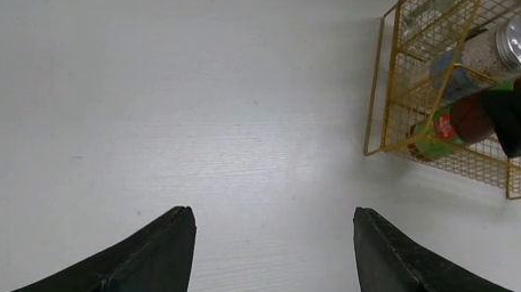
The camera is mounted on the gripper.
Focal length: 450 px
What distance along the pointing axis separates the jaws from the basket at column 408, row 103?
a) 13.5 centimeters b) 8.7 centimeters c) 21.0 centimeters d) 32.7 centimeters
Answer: d
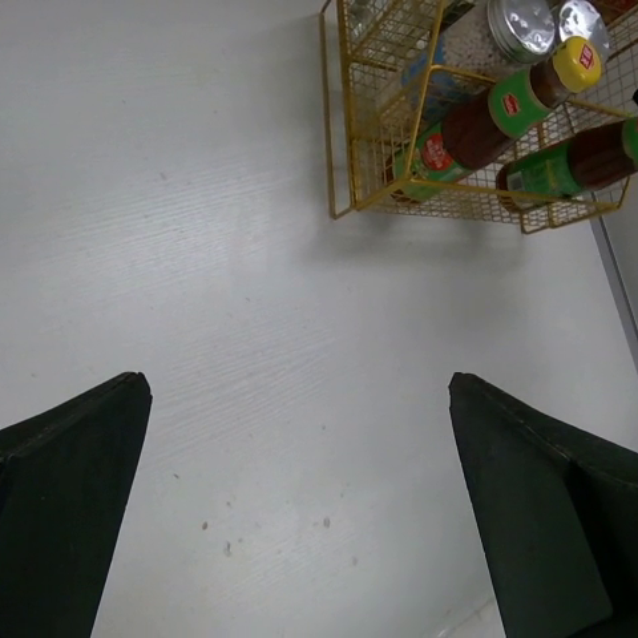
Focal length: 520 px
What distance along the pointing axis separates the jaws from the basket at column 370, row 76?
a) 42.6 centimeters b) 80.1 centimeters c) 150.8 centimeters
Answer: a
